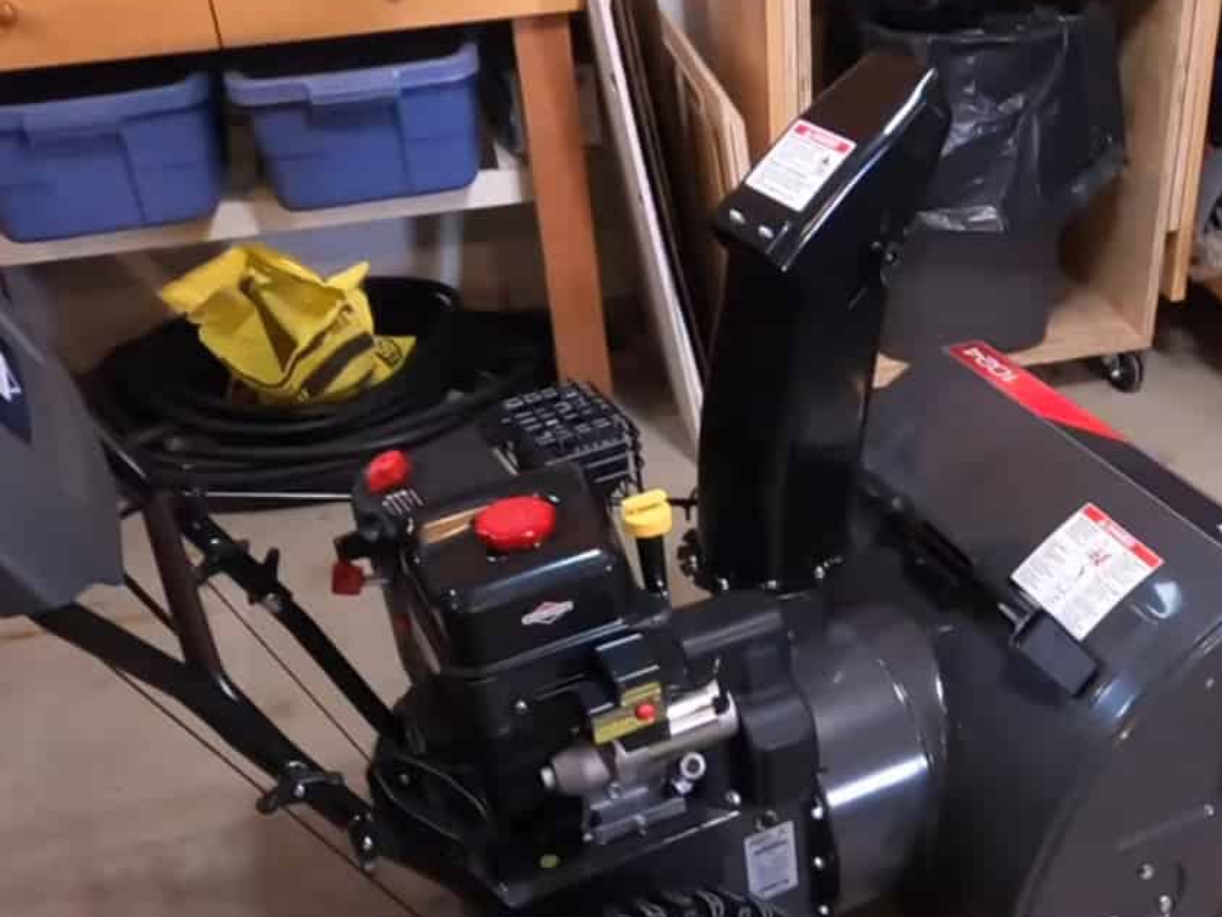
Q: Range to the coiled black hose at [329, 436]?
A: 3287 mm
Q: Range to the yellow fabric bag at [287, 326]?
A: 3259 mm
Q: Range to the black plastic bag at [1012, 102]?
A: 3232 mm
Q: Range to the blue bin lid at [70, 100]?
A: 3061 mm
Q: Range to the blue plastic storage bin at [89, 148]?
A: 3073 mm
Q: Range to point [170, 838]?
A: 2733 mm
